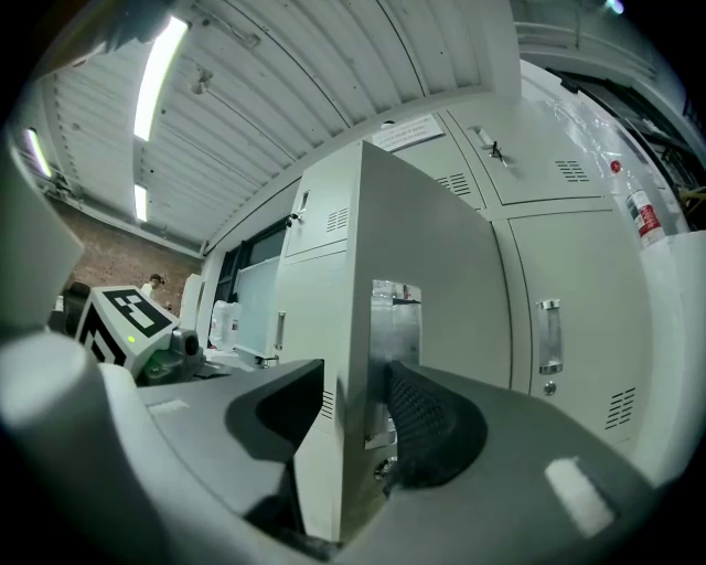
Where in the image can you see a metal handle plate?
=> 395,327
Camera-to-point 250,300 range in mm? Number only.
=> 2182
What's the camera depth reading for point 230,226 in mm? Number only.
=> 2567
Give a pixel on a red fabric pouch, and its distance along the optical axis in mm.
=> Not in the image.
